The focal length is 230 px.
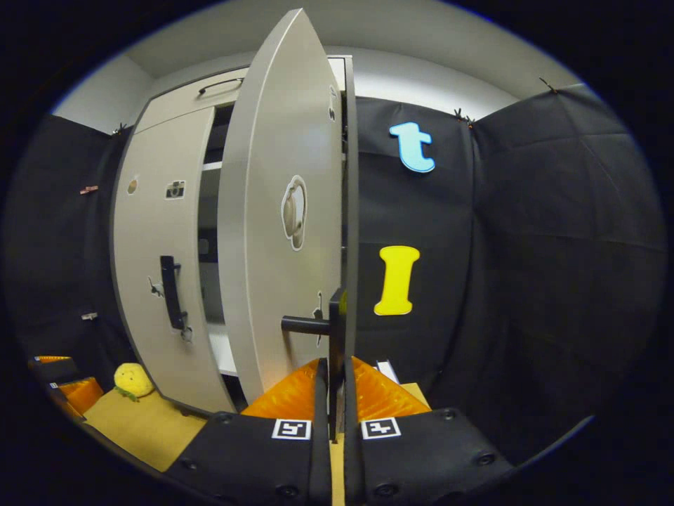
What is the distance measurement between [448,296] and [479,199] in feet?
1.358

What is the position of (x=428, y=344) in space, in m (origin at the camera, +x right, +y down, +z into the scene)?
(0.332, 0.371, 0.699)

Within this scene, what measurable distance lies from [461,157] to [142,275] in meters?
0.972

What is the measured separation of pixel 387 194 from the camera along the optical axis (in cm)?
63.9

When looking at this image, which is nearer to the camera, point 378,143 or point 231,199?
point 231,199

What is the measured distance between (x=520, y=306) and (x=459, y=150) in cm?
64.7

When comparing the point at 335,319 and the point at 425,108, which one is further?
the point at 425,108

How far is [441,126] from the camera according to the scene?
2.109ft

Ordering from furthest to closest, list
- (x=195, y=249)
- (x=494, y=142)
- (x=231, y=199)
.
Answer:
(x=494, y=142)
(x=195, y=249)
(x=231, y=199)

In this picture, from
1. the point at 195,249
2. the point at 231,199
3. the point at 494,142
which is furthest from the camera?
the point at 494,142

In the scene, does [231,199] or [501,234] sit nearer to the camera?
[231,199]

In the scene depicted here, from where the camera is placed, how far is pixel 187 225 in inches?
10.39

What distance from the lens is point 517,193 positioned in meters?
0.537

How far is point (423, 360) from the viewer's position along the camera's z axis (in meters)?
0.703

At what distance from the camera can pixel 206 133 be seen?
0.254m

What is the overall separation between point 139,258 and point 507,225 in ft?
3.132

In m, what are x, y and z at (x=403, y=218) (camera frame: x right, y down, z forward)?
(0.199, -0.119, 0.648)

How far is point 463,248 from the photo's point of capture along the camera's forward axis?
2.222ft

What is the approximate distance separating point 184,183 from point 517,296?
0.895 metres

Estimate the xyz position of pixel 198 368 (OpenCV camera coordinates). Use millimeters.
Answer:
(-245, 230, 291)

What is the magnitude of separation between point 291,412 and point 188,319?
0.962ft

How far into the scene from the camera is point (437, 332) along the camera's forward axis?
0.697 m

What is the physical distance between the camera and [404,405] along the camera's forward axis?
0.242ft
